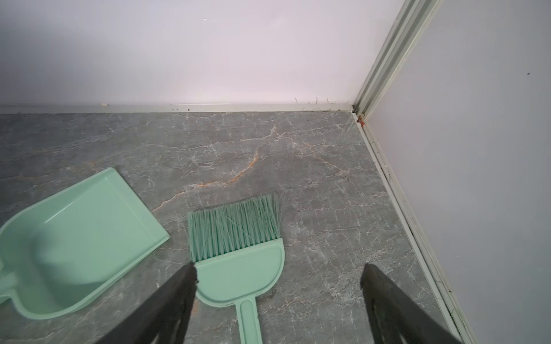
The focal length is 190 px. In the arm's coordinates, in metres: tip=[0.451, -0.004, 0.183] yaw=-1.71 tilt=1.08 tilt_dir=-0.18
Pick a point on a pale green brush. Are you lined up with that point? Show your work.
Pale green brush: at (234, 237)
Where the gripper would land, going straight down: (263, 297)
Gap right in the picture ~ -0.043 m
Gap up in the picture ~ 0.064 m
Picture right, in the arm's axes = (cos(yaw), sin(yaw)) = (cos(-1.71), sin(-1.71)) = (-0.139, -0.990)
Picture up, in the arm's axes = (-sin(yaw), cos(yaw)) = (0.990, -0.139)
Move = gap right * picture right + gap up * picture up = -0.043 * (-0.139, -0.990) + 0.064 * (0.990, -0.139) = (0.069, 0.034) m
New position = tip + move = (0.451, -0.004) + (0.069, 0.034) = (0.520, 0.030) m
Distance to move = sqrt(0.069**2 + 0.034**2) = 0.077 m
Lined up (within 0.02 m)? 0.077 >= 0.02, so no
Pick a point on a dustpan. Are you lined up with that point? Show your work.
Dustpan: at (79, 238)
Where the gripper would land, going straight down: (263, 297)
Gap right in the picture ~ -0.236 m
Gap up in the picture ~ 0.059 m
Picture right, in the arm's axes = (cos(yaw), sin(yaw)) = (cos(-1.71), sin(-1.71)) = (-0.139, -0.990)
Picture up, in the arm's axes = (-sin(yaw), cos(yaw)) = (0.990, -0.139)
Move = gap right * picture right + gap up * picture up = -0.236 * (-0.139, -0.990) + 0.059 * (0.990, -0.139) = (0.091, 0.225) m
New position = tip + move = (0.451, -0.004) + (0.091, 0.225) = (0.542, 0.221) m
Distance to move = sqrt(0.091**2 + 0.225**2) = 0.243 m
Lined up (within 0.02 m)? 0.243 >= 0.02, so no
